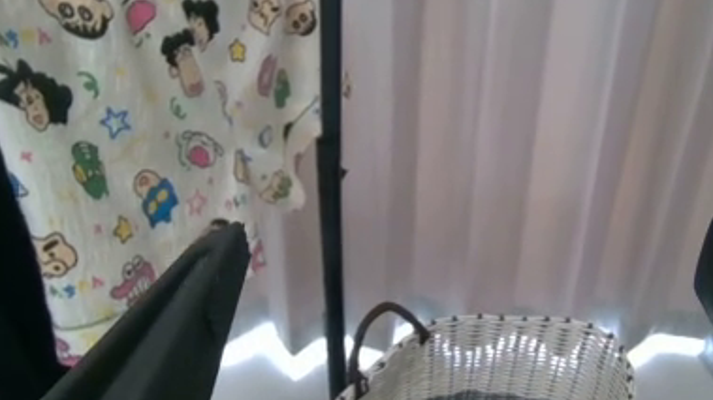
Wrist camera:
Q1. quick q: pixel (672, 314) under 300 cm from the cam? Return JSON.
A1. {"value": true}

Q2. Pixel (672, 278) — depth in centimetres? Return JSON.
A2. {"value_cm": 135.6}

Q3. Depth order question: does pixel (666, 209) come after pixel (478, 329) going away from the camera? Return JSON.
A3. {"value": true}

Q4. distance from camera to pixel (454, 62) in centimetres? Return JSON.
A4. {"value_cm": 112.4}

